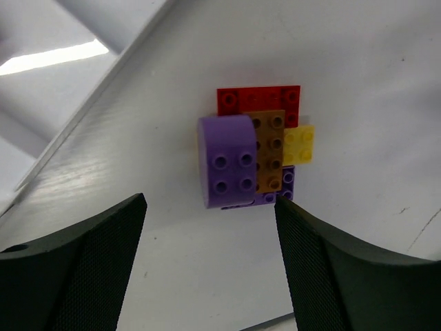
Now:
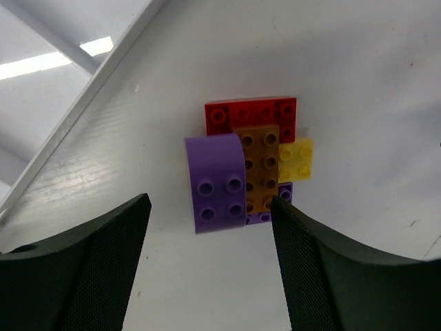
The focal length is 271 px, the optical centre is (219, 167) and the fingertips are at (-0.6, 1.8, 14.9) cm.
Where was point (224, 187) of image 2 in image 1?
[237, 162]
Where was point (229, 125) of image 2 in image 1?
[239, 109]
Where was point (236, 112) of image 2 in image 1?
[245, 97]
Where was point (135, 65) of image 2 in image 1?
[152, 53]
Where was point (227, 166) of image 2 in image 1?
[240, 142]
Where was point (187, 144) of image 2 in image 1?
[203, 122]
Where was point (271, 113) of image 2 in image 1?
[277, 99]
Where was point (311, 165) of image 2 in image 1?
[312, 150]
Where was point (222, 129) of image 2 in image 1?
[232, 112]
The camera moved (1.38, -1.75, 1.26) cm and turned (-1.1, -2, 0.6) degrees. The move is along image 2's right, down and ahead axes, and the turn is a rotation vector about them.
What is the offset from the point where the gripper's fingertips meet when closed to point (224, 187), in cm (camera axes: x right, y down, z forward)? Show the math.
Match in image 1: (237, 162)
Lens distortion: small
Without the rotation = (237, 162) rotated by (1.1, 2, -0.6) degrees = (246, 157)
Shift in y = 157 − 187 = -30 px
Pixels from centre = 157 − 167 = -10 px
Depth = (focal length × move down − pixels from centre × move ahead) / shift = (271 × (-1.75) − (-10) × 1.26) / (-30) = (-474.25 − (-12.6)) / (-30) = -461.65 / (-30) = 15.4 cm
Right of the camera = (x − centre x) × depth / focal length = (224 − 219) × 15.4 / 271 = 0.3 cm
Down from the camera = (y − centre y) × depth / focal length = (187 − 167) × 15.4 / 271 = 1.1 cm
From the fingertips = (right, down, depth) − fingertips = (0.3, 1.1, 15.4) − (-0.6, 1.8, 14.9) = (0.9, -0.7, 0.5) cm
Would closing now pinch that exact spot? maybe
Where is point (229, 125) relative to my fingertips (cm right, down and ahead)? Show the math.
Match in image 1: (239, 109)
Lens distortion: small
Without the rotation = (239, 109) rotated by (1.1, 2, -0.6) degrees = (248, 103)
Shift in y = 103 − 125 = -22 px
Pixels from centre = 103 − 167 = -64 px
Depth = (focal length × move down − pixels from centre × move ahead) / shift = (271 × (-1.75) − (-64) × 1.26) / (-22) = (-474.25 − (-80.64)) / (-22) = -393.61 / (-22) = 17.9 cm
Right of the camera = (x − centre x) × depth / focal length = (229 − 219) × 17.9 / 271 = 0.7 cm
Down from the camera = (y − centre y) × depth / focal length = (125 − 167) × 17.9 / 271 = -2.8 cm
From the fingertips = (right, down, depth) − fingertips = (0.7, -2.8, 17.9) − (-0.6, 1.8, 14.9) = (1.3, -4.6, 3.0) cm
Would closing now pinch that exact spot? no
